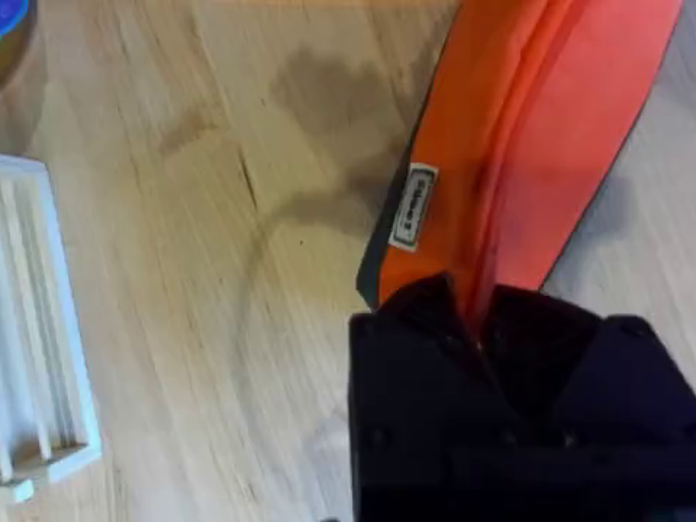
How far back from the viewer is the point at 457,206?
0.197m

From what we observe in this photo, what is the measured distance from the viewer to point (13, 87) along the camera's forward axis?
0.327 m

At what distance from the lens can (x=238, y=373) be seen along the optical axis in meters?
0.298

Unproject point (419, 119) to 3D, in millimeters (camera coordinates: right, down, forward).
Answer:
(34, -67, 254)

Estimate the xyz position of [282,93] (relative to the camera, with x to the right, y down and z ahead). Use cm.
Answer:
(-3.6, -9.2, 28.9)

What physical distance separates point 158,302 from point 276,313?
73mm

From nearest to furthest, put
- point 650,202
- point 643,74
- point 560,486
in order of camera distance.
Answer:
point 560,486 < point 643,74 < point 650,202

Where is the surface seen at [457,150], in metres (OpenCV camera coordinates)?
(0.042, -0.042, 0.204)

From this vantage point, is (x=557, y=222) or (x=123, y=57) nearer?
(x=557, y=222)

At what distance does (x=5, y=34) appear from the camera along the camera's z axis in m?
0.299

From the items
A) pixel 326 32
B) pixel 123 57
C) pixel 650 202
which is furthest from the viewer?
pixel 123 57

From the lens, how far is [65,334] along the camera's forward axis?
31.3 centimetres

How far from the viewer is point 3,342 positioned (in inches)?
11.69

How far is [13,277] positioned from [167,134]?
0.408 feet

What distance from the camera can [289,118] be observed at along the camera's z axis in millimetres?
289

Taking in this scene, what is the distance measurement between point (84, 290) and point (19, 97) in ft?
0.420

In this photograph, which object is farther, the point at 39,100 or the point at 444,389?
the point at 39,100

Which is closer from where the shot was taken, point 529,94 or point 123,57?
point 529,94

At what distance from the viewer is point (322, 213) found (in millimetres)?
286

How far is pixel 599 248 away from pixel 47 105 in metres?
0.326

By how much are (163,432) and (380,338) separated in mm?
225

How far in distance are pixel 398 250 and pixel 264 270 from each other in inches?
3.63

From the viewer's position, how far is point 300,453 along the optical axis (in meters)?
0.291
